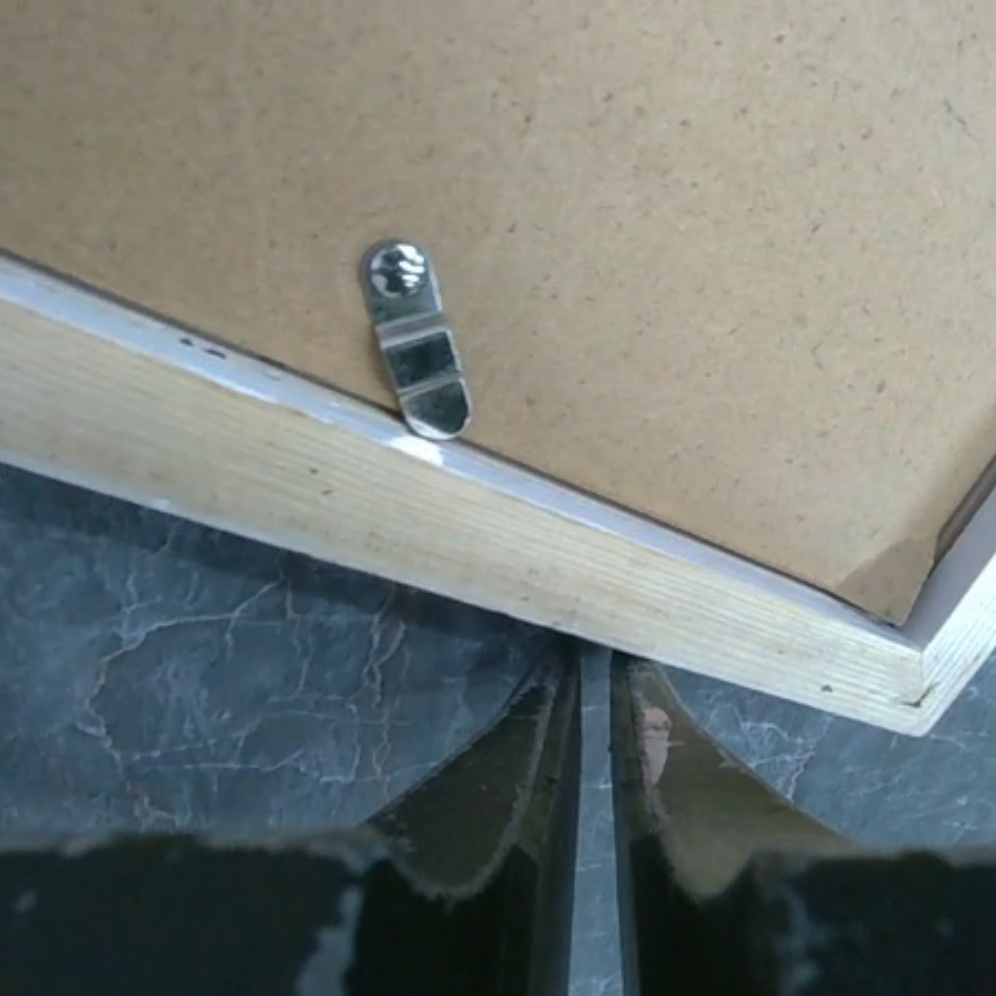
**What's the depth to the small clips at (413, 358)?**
roughly 117 mm

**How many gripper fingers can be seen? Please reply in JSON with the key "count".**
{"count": 2}

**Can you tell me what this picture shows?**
A gripper's two dark, worn fingers are next to the corner of a pale wooden frame with a brown board and a small metal clip, all on a dark grey, stone-like surface with light veins.

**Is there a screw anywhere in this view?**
Yes, there is a shiny screw holding one end of the small metal piece.

